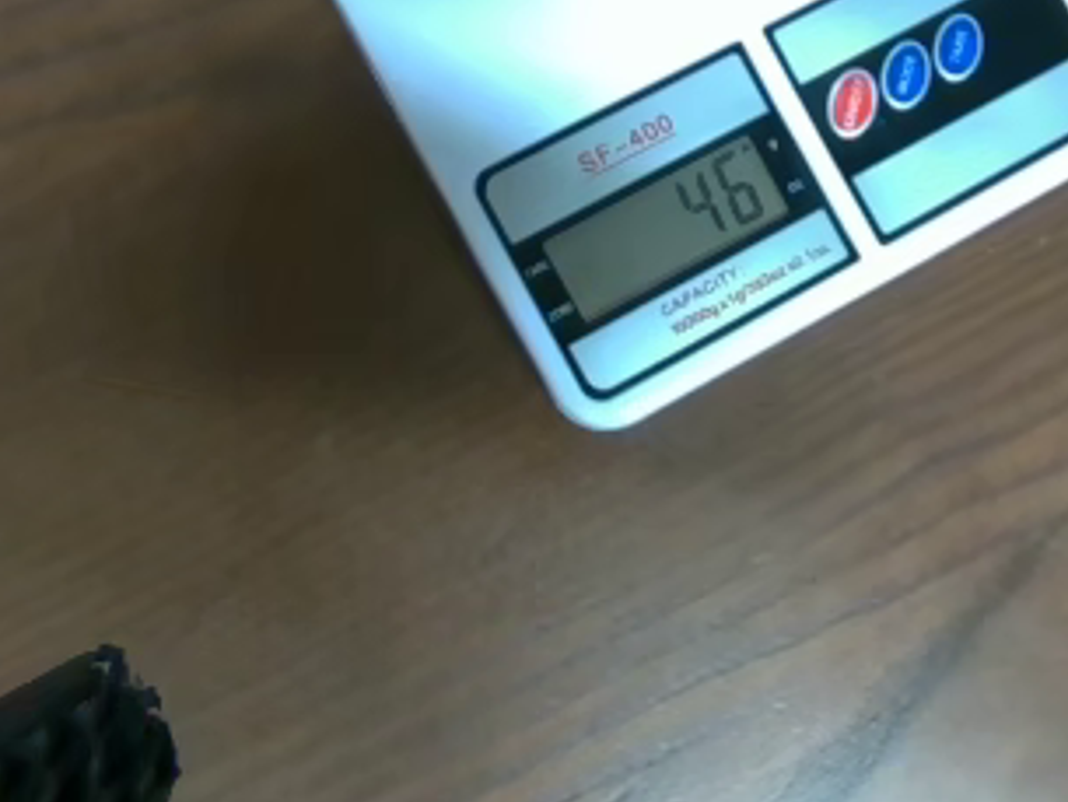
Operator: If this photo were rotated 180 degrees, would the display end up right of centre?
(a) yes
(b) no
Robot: (b) no
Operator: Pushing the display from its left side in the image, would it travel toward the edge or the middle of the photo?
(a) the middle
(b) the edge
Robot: (b) the edge
